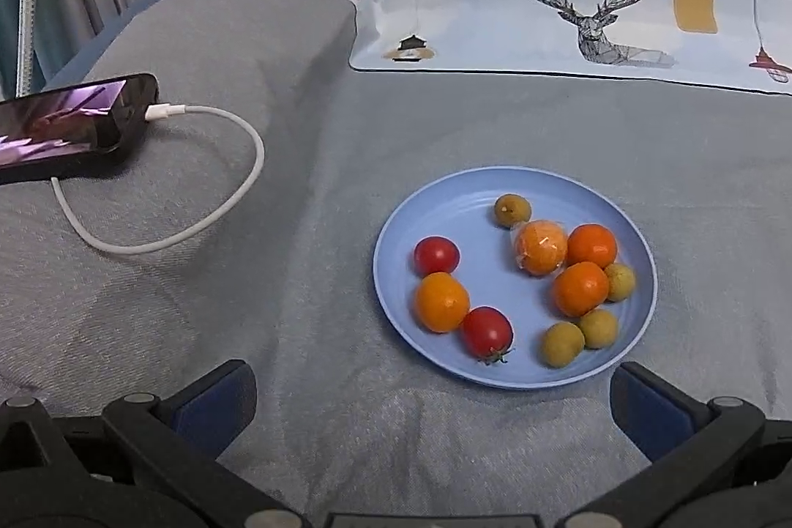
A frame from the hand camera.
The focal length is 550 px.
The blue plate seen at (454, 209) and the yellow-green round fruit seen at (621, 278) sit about 14 centimetres from each other.
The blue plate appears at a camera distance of 42 centimetres.
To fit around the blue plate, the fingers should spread 19 centimetres.
